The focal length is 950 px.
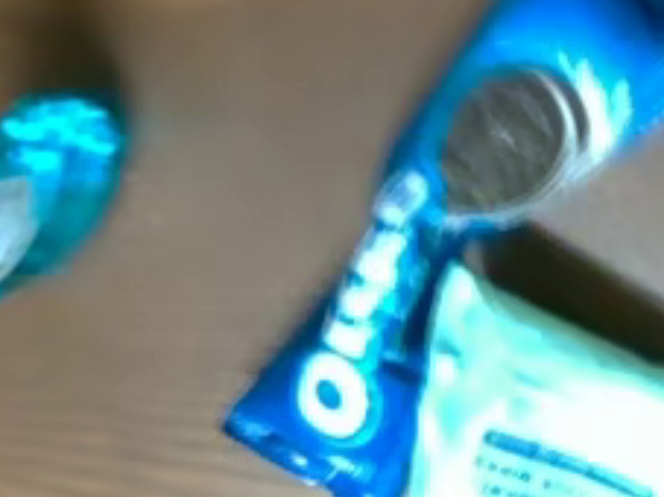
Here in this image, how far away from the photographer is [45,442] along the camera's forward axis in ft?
1.199

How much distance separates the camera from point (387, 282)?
0.823ft

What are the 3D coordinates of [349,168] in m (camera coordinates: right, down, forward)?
(0.005, -0.025, 0.291)

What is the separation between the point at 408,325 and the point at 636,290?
0.064 meters

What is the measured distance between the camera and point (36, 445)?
368mm

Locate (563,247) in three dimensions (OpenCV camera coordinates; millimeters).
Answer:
(65, 0, 270)

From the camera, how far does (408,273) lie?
251 millimetres

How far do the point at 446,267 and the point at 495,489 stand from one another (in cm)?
6.1

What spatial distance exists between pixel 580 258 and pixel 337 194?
7.5 cm

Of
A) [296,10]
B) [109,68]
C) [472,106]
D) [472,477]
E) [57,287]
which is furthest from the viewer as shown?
[57,287]

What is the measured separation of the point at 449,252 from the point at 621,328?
0.054m

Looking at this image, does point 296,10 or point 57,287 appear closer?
point 296,10

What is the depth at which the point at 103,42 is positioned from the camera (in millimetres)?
317

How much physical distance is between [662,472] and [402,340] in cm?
7.6

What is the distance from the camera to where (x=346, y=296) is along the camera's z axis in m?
0.257

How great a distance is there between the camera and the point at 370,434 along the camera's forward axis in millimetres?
273

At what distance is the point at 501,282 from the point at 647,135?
58 mm

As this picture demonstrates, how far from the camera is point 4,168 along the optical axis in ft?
0.898

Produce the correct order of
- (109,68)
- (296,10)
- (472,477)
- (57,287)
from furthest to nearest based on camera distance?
(57,287) > (109,68) > (296,10) > (472,477)

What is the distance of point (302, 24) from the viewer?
0.287 m

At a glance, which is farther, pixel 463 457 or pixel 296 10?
pixel 296 10

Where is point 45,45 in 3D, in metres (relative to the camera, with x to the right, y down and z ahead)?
(-0.100, -0.071, 0.327)

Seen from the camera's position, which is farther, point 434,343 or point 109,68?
point 109,68
